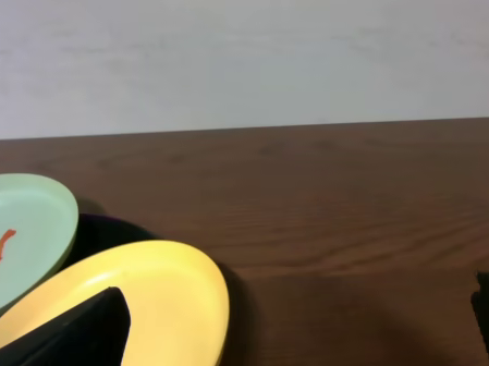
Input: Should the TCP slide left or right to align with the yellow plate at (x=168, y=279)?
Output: Pretty sure it's left.
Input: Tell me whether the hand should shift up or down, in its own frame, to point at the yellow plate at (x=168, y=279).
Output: Shift down.
